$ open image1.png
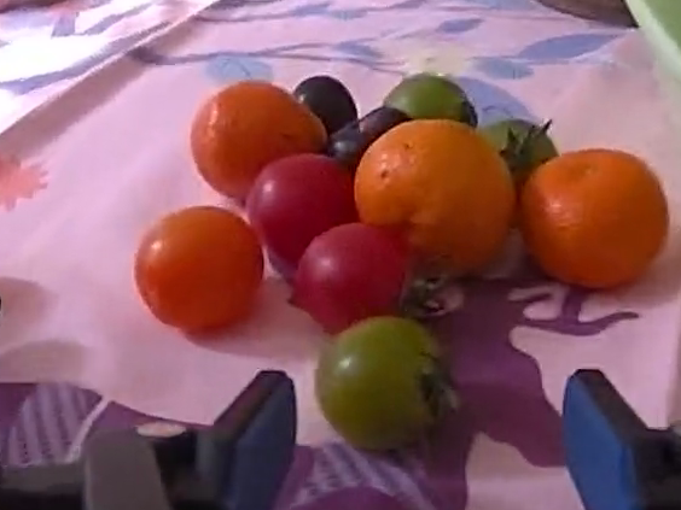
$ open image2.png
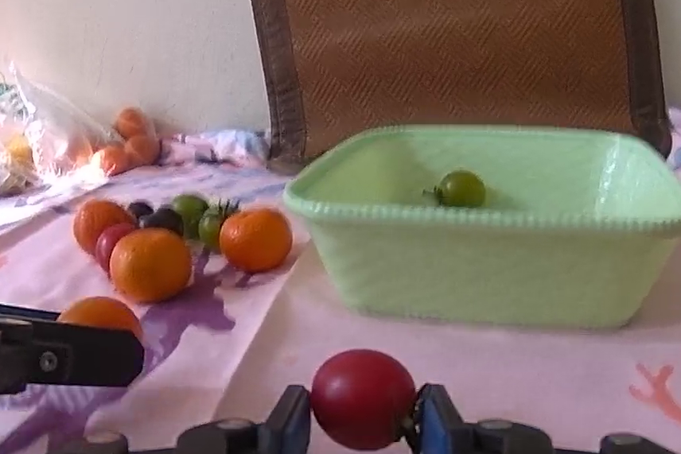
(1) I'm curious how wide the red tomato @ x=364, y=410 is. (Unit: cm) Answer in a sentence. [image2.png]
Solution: A grasp on the red tomato @ x=364, y=410 requires a jaw opening of about 2.4 centimetres.
